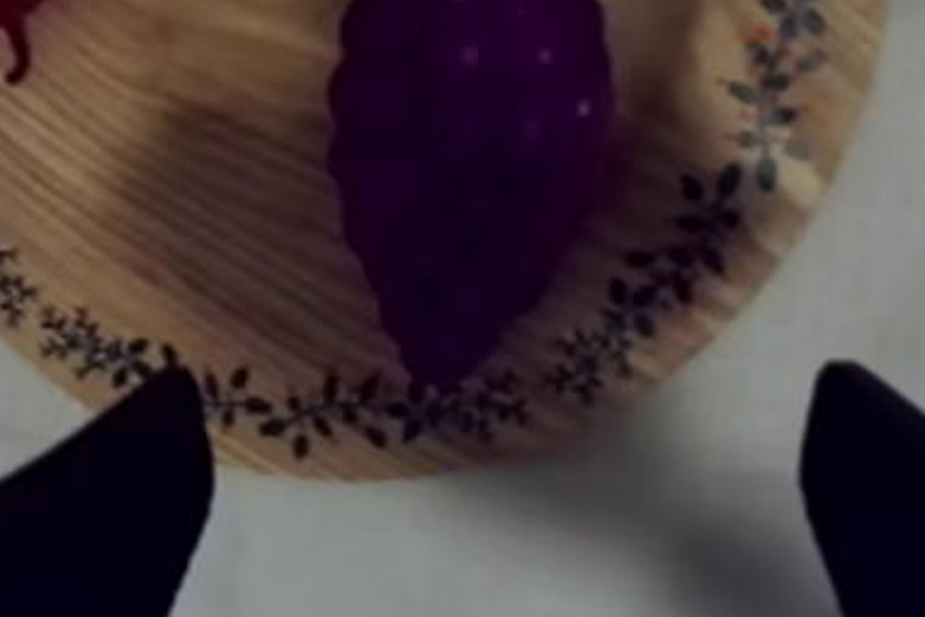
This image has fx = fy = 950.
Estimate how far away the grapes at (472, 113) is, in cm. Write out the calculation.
Actual size ~ 6.2 cm
Edge pixels: (328, 109), (612, 118)
Apparent size = sqrt((612 - 328)**2 + (118 - 109)**2) = 284 px
Distance = focal length * actual size / apparent size = 950 * 6.2 / 284 = 20.7 cm
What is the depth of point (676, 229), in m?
0.240
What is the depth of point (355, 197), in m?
0.207
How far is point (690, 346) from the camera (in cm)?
24.5
